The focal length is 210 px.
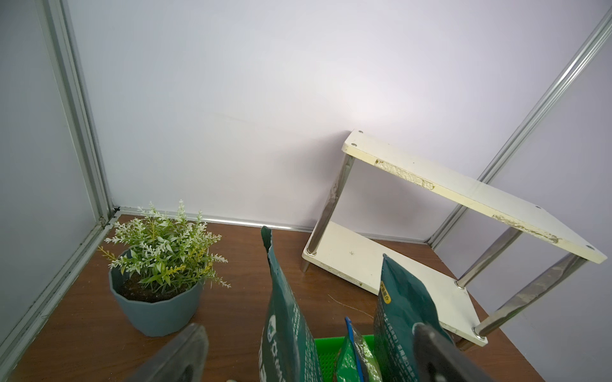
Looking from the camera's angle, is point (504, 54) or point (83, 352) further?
point (504, 54)

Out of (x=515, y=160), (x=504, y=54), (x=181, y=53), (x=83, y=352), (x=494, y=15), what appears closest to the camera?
(x=83, y=352)

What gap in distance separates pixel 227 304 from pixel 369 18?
2.129 feet

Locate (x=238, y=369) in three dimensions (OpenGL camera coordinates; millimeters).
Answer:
(-119, -267, -375)

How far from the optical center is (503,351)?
598 millimetres

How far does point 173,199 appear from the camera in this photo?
612mm

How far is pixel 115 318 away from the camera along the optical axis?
14.97 inches

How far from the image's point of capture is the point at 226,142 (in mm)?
552

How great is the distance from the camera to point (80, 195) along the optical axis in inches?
18.79

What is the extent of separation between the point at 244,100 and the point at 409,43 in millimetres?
408

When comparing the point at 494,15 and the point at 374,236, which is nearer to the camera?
the point at 494,15

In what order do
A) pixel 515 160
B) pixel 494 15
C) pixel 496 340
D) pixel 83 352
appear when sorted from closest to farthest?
pixel 83 352, pixel 494 15, pixel 496 340, pixel 515 160

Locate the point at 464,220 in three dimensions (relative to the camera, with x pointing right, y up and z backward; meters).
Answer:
(0.604, -0.050, -0.821)

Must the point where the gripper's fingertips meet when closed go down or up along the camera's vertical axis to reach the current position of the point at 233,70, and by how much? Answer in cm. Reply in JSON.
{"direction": "up", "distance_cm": 32.8}

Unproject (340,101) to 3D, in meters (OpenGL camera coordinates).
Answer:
(0.086, 0.249, -0.548)

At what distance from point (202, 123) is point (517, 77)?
2.824ft

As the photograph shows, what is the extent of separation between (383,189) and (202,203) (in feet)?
1.90

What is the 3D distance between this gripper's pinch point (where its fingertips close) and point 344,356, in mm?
187

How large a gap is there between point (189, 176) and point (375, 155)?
0.48m

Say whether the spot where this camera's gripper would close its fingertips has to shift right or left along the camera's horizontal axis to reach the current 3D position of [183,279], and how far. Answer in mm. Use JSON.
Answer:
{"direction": "left", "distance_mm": 193}

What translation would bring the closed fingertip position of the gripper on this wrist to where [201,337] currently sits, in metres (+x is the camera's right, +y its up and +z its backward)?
(-0.044, -0.001, 0.006)

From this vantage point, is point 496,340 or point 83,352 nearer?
point 83,352

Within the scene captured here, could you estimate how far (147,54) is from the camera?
429 millimetres

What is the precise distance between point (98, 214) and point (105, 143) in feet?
0.55

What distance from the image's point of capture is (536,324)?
1.971 ft

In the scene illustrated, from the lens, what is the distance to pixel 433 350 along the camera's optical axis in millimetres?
80

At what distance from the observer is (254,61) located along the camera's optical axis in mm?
468
